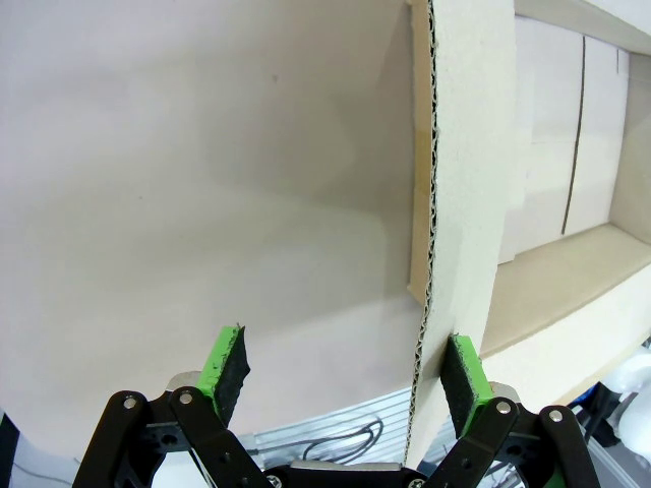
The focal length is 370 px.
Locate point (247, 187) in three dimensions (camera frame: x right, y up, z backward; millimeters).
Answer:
(-54, 42, -248)

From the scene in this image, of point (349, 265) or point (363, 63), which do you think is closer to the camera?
point (363, 63)

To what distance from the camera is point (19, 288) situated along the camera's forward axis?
0.22m

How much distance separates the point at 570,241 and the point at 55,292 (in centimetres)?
51.6

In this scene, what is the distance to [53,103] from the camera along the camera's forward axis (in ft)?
0.58

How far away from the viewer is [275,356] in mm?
321

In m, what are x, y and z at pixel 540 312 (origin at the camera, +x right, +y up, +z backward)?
(0.175, -0.051, -0.263)

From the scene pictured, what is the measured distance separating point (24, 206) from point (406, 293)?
0.33 metres

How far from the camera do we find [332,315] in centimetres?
32.1

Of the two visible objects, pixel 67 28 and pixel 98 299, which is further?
pixel 98 299

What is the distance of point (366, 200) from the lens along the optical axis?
28.2 centimetres

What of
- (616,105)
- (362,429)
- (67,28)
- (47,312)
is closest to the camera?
(67,28)

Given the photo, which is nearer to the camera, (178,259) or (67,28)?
(67,28)

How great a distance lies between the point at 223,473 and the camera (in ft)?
0.24

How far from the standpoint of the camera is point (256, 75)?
0.22m

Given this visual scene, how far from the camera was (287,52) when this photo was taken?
0.705 ft

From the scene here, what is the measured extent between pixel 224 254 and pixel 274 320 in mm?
75

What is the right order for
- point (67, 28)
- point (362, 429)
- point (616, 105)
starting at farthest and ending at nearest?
1. point (362, 429)
2. point (616, 105)
3. point (67, 28)

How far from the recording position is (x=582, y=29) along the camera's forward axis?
254 mm

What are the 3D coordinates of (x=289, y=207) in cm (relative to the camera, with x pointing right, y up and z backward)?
(-2.6, 3.0, -26.4)

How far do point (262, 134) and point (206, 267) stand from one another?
10.5 centimetres

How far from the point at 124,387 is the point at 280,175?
0.23m
